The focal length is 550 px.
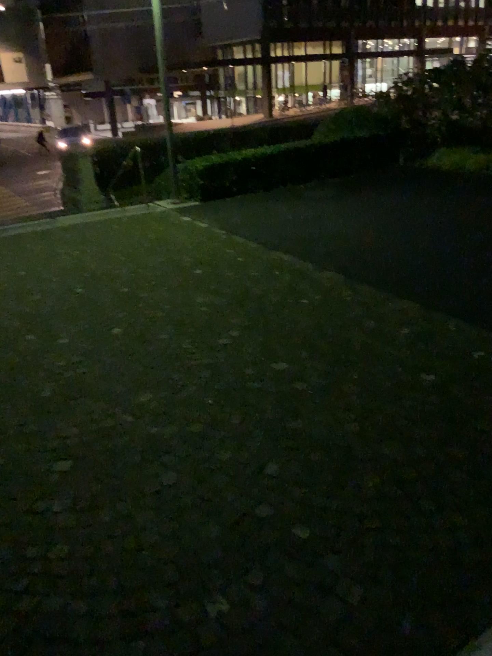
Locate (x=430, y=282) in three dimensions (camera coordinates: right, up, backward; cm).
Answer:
(167, 35, -491)

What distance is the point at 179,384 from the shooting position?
3596 millimetres

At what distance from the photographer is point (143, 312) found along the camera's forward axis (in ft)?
15.6

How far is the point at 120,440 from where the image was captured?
3037mm

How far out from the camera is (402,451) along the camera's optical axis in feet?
9.07

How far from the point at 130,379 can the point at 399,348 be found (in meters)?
1.87

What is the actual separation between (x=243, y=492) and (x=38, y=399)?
1.64 meters

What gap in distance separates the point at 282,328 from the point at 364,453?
1651 millimetres

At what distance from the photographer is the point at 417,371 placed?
3496 millimetres

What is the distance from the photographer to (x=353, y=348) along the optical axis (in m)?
3.86

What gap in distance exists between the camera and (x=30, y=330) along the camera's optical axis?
457cm

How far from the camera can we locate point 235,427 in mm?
3096

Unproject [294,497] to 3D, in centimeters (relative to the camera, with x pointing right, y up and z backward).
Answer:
(23, -81, -252)

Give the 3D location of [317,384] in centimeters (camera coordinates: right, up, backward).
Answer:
(46, -40, -345)

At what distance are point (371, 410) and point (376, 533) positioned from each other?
94cm

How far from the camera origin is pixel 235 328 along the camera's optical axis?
14.2 ft

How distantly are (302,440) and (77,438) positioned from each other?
1265 millimetres
